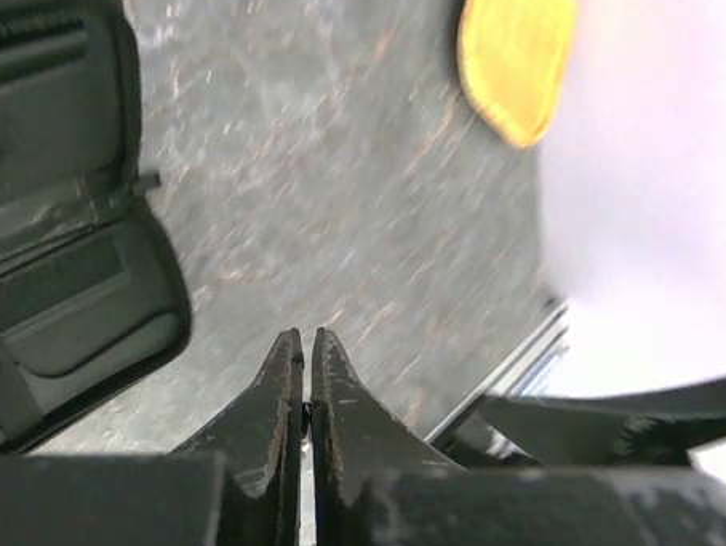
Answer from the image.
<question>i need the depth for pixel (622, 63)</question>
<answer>27.0 inches</answer>
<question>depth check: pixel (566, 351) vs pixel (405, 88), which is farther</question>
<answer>pixel (566, 351)</answer>
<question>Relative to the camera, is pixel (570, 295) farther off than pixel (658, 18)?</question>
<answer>yes</answer>
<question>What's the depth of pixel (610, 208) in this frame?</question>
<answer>29.9 inches</answer>
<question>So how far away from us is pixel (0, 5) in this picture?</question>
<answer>9.1 inches</answer>
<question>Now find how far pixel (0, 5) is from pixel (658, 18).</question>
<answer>24.7 inches</answer>
